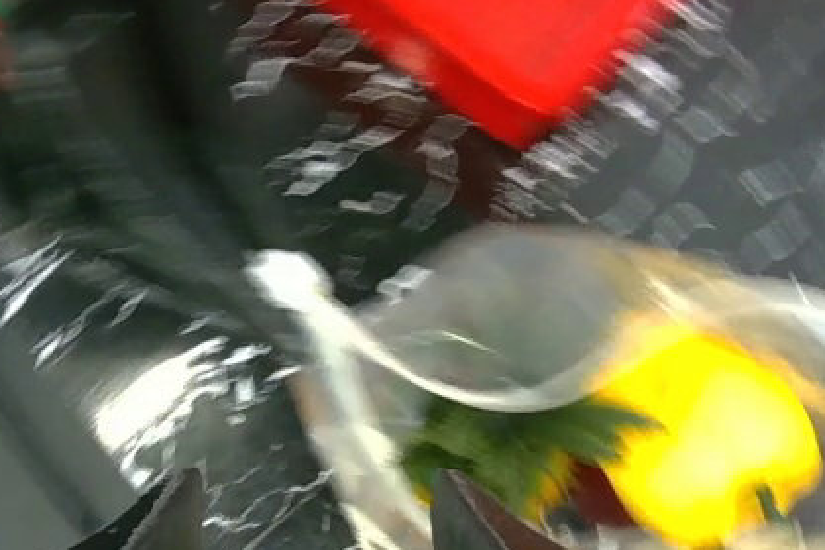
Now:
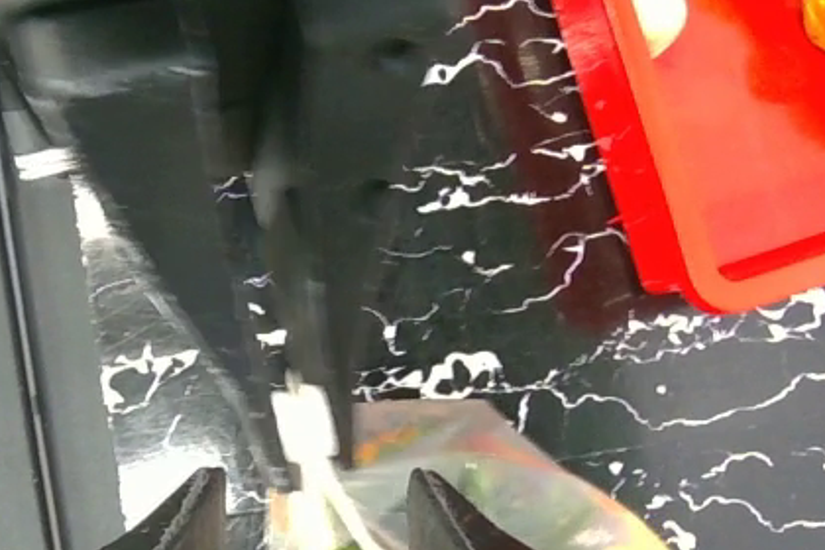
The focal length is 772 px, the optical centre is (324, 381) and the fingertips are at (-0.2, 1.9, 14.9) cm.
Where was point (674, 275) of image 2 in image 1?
[519, 114]
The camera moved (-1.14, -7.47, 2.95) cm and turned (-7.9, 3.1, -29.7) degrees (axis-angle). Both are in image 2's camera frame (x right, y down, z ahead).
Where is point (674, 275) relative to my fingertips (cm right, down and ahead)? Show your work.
In image 1: (519, 114)
Lens distortion: small
With the camera's turn undone = (519, 114) rotated by (7.9, -3.1, 29.7) degrees = (622, 128)
Shift in y = 128 - 275 = -147 px
Pixels from centre = 128 - 381 = -253 px
Depth = (focal length × move down - pixels from centre × move ahead) / shift = (772 × (-7.47) - (-253) × 2.95) / (-147) = (-5766.84 - (-746.35)) / (-147) = -5020.49 / (-147) = 34.2 cm
Right of the camera = (x - centre x) × depth / focal length = (674 - 324) × 34.2 / 772 = 15.5 cm
Down from the camera = (y - centre y) × depth / focal length = (275 - 381) × 34.2 / 772 = -4.7 cm
From the fingertips = (right, down, depth) - fingertips = (15.5, -4.7, 34.2) - (-0.2, 1.9, 14.9) = (15.7, -6.6, 19.3) cm
Between the fingers? no
